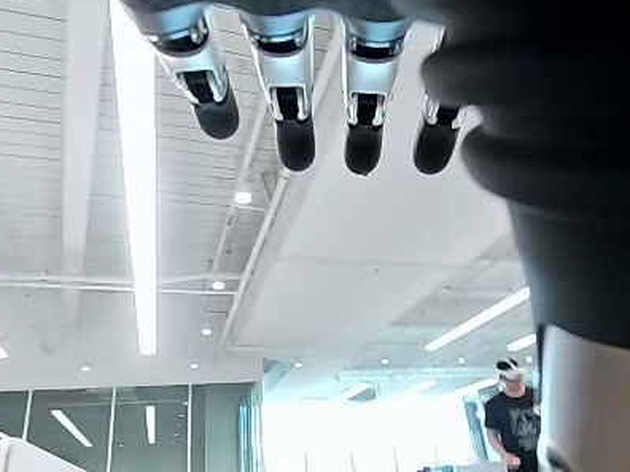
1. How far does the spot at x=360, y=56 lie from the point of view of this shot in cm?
From where the picture was taken, the spot at x=360, y=56 is about 15.3 centimeters away.
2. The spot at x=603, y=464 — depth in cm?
The range from the camera to the spot at x=603, y=464 is 7.3 centimeters.
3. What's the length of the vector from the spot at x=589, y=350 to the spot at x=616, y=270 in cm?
The actual distance between the spot at x=589, y=350 and the spot at x=616, y=270 is close to 1.5 centimeters.
